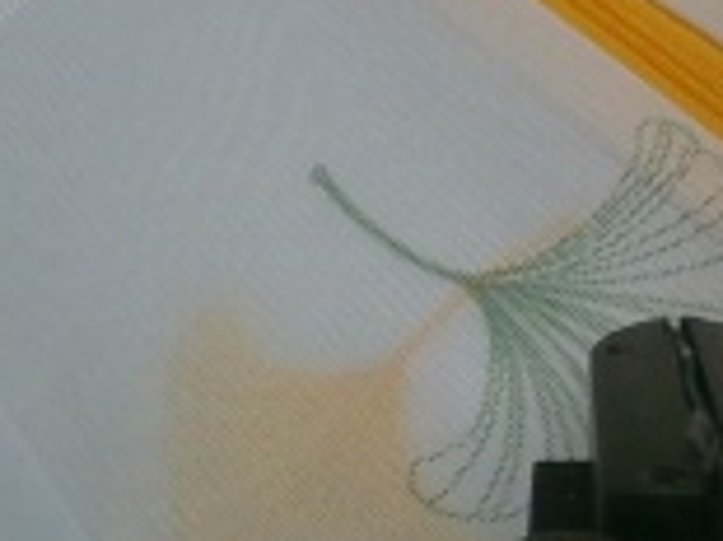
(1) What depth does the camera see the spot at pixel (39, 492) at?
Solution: about 14.0 cm
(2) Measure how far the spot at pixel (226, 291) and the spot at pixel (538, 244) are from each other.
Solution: about 4.3 cm
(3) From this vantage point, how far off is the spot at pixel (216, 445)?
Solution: about 13.2 cm
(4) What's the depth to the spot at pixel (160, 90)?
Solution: about 16.4 cm
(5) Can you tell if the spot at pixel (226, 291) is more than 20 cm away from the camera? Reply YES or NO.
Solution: NO
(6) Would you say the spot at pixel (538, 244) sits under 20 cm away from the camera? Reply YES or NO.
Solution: YES
